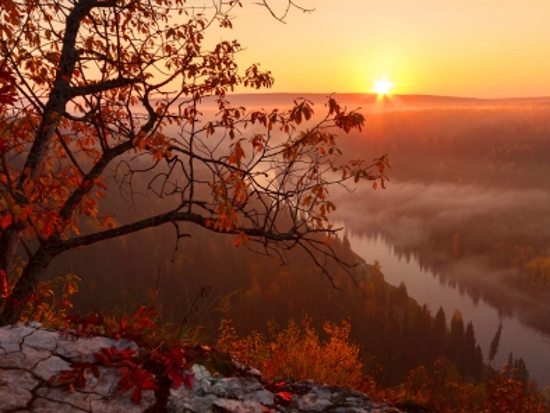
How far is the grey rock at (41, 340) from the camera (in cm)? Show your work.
Opposite edges: (25, 337), (56, 344)
Actual span ≈ 33.6 cm
Span in pixels = √((56 - 25)² + (344 - 337)²) = 32 px
Focal length ≈ 450 px
Distance from the camera = focal length · actual span / span in pixels = 450 · 33.6 / 32 = 472.5 cm
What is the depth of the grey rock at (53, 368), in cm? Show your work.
Opposite edges: (35, 375), (64, 360)
Actual span ≈ 31.0 cm
Span in pixels = √((64 - 35)² + (375 - 360)²) = 33 px
Distance from the camera = focal length · actual span / span in pixels = 450 · 31.0 / 33 = 422.7 cm
